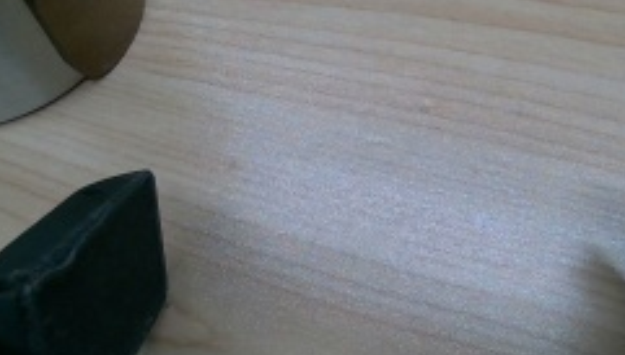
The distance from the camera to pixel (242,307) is 10.0 cm.
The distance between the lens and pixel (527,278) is 9.9 cm.
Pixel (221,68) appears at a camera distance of 12.5 cm.
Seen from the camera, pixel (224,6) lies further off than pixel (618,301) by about 3.7 cm.
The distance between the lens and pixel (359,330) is 9.7 cm.
